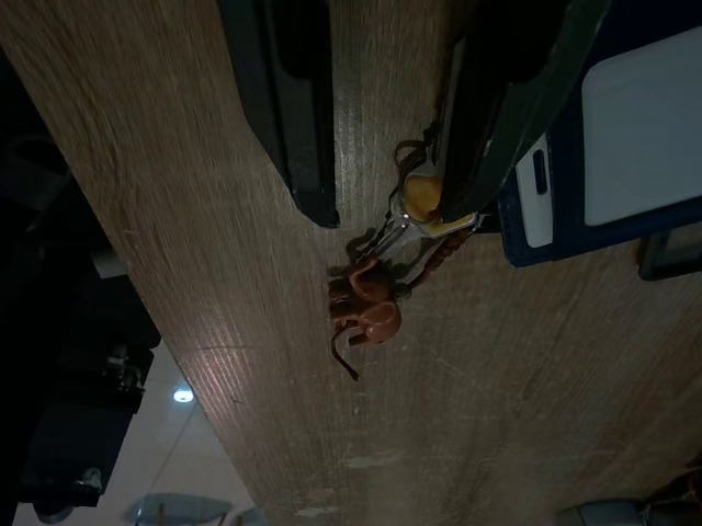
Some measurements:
Give me the depth of the brown animal charm near 373,301. In mm, please. Number only.
156

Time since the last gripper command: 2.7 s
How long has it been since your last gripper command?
It has been 2.7 s since my last gripper command.

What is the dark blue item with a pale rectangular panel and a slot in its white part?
It looks like a card or badge holder.

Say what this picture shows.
Your gripper is above a wooden table where a small brown animal charm lies near a dark blue holder.

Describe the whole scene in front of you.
A dim view looks down on a wooden tabletop, with two dark gripper fingers reaching in from the top. A small brown animal figure attached to a charm lies on the table, and a dark blue holder with a pale panel is to the right. Past the table's edge on the left, a light-coloured floor and dark shapes can be seen.

